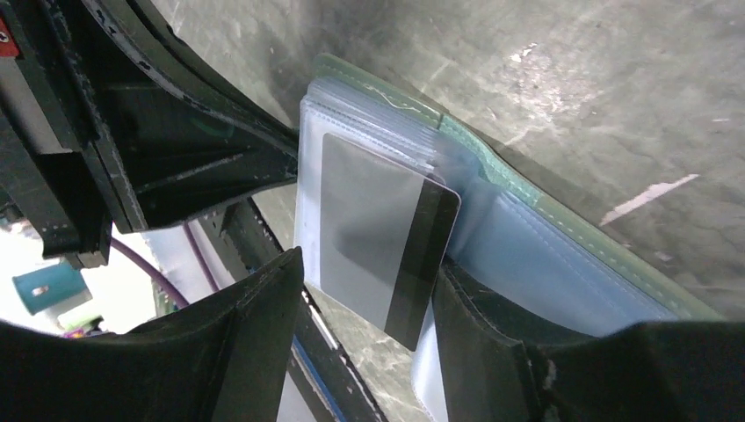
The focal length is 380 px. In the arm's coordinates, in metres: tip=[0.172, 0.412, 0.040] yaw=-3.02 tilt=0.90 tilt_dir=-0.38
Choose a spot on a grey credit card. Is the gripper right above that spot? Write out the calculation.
Grey credit card: at (389, 210)
Going straight down, the gripper lands at: (364, 257)
Gap right in the picture ≈ 0.012 m
Gap up in the picture ≈ 0.025 m
Picture right, in the arm's axes = (cos(yaw), sin(yaw)) = (cos(-3.02), sin(-3.02)) = (-0.993, -0.121)
Picture up, in the arm's axes = (-sin(yaw), cos(yaw)) = (0.121, -0.993)
Move = gap right × picture right + gap up × picture up = 0.012 × (-0.993, -0.121) + 0.025 × (0.121, -0.993) = (-0.009, -0.026) m
Goal = tip + move = (0.172, 0.412) + (-0.009, -0.026) = (0.163, 0.386) m
Length of the move = √((-0.009)² + (-0.026)²) = 0.028 m
Lined up (within 0.02 m)? 0.028 ≥ 0.02, so no
